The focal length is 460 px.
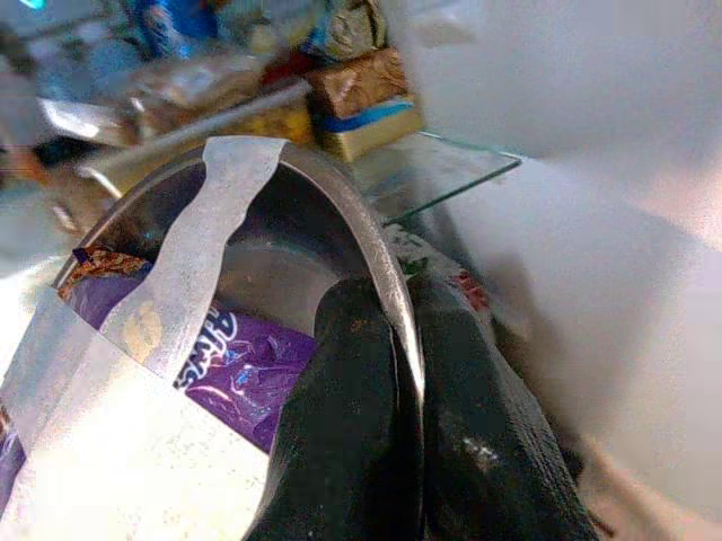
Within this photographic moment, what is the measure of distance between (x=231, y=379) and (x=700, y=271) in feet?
0.593

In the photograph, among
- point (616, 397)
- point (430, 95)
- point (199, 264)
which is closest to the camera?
point (199, 264)

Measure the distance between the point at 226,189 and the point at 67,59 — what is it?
1.108 ft

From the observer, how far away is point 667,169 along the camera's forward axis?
0.173 metres

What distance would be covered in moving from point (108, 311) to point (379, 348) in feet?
0.333

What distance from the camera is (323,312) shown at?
0.094 meters

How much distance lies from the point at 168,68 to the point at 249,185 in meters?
0.231

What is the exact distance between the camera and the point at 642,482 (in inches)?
10.48

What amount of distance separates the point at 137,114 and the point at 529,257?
26.8 cm

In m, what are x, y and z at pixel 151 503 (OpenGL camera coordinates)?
(-0.047, -0.055, -0.104)

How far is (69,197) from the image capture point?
0.347 meters

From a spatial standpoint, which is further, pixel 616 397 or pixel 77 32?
pixel 77 32

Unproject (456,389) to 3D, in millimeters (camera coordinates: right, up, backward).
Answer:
(13, -17, -62)

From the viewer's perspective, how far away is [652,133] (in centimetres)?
17.2

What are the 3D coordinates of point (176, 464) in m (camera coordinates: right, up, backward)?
(-0.042, -0.046, -0.104)

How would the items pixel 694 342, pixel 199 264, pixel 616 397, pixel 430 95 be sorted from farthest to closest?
1. pixel 430 95
2. pixel 616 397
3. pixel 694 342
4. pixel 199 264

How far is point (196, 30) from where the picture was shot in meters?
0.372

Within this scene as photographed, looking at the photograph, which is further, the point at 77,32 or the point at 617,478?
the point at 77,32

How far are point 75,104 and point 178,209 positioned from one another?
19.2 cm

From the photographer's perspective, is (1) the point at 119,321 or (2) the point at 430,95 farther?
(2) the point at 430,95

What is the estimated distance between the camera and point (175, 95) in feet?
0.969

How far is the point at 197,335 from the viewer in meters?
0.115

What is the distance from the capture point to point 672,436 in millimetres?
227
